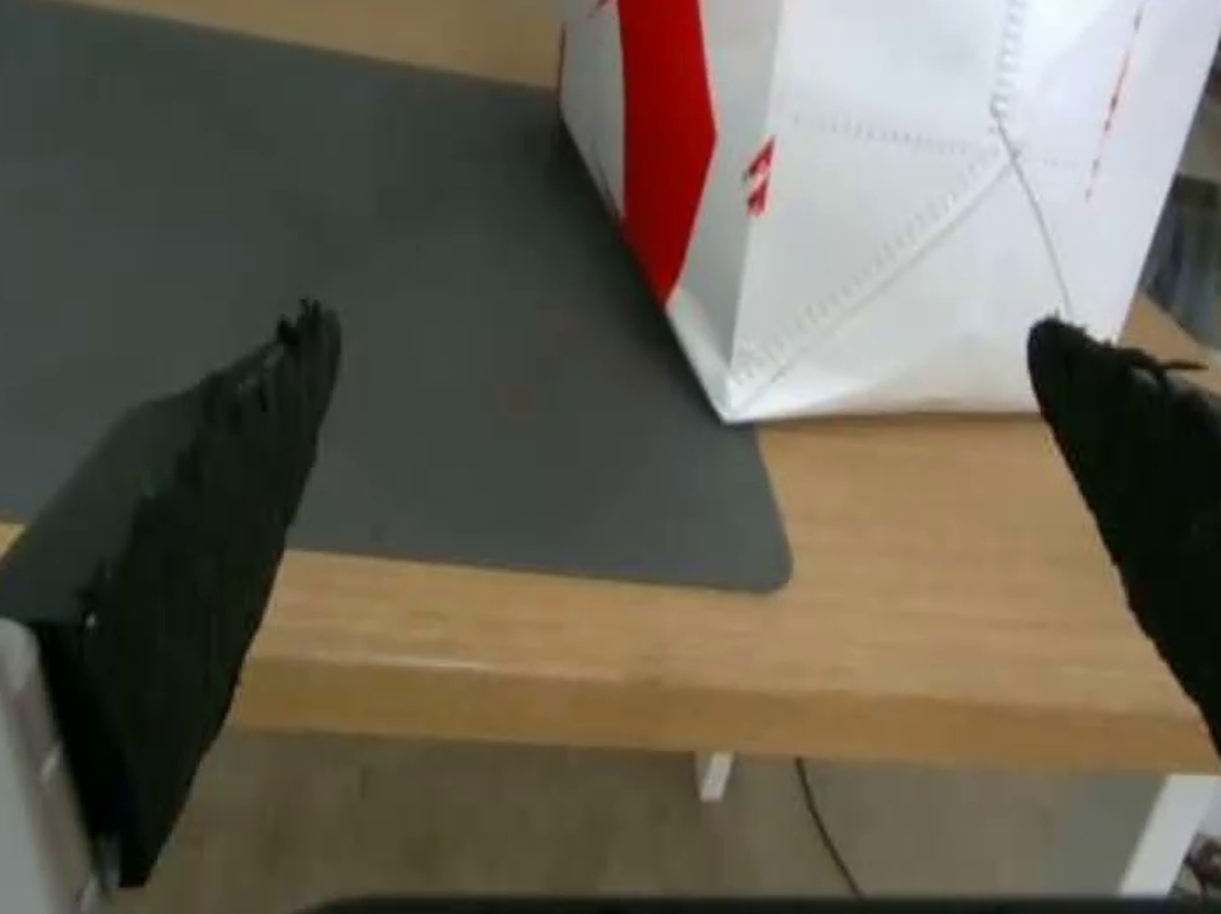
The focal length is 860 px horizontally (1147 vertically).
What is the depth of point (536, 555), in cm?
31.7
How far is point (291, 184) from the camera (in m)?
0.472
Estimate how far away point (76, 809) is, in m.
0.075
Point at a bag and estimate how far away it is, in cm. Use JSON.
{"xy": [901, 97], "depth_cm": 33.1}
